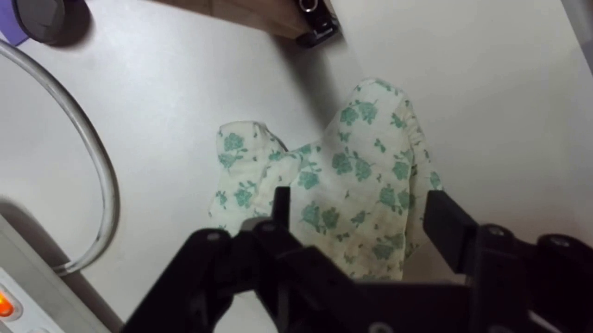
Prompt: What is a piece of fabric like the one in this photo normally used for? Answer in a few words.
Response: Wiping or cleaning surfaces

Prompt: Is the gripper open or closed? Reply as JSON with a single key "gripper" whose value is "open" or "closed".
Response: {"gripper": "open"}

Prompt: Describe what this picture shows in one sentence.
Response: A black gripper is above a crumpled white cloth with a green floral print lying on a pale surface, with a grey cable on the left and part of a wooden object at the top.

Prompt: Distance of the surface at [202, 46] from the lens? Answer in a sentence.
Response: It's about 24.5 cm away.

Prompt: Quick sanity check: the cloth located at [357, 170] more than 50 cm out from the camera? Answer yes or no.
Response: No.

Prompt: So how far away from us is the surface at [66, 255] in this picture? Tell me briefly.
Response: Maybe 26.4 cm.

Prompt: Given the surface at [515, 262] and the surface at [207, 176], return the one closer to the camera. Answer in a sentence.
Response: It's the surface at [515, 262].

